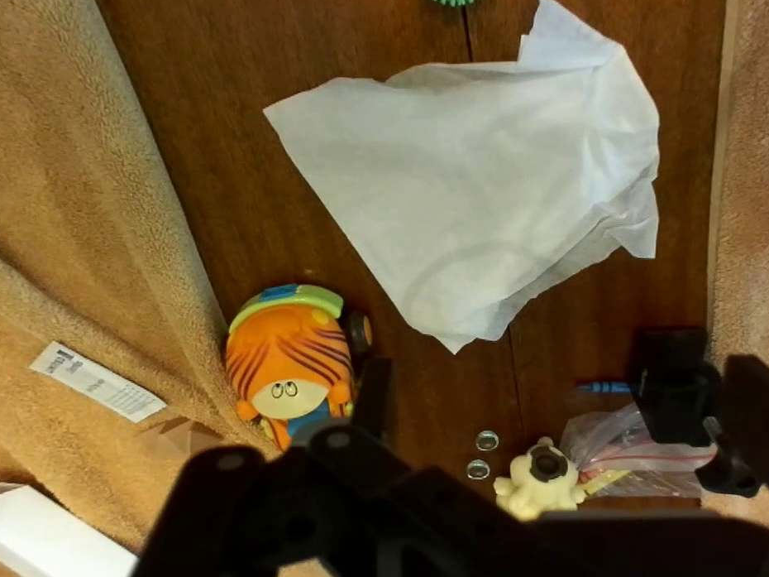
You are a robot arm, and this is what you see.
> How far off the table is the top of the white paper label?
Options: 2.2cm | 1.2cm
2.2cm
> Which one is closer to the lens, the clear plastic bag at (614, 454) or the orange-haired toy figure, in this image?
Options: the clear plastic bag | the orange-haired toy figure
the orange-haired toy figure
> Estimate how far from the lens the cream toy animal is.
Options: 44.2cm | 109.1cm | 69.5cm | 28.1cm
44.2cm
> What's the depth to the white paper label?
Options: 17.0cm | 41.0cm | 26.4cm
41.0cm
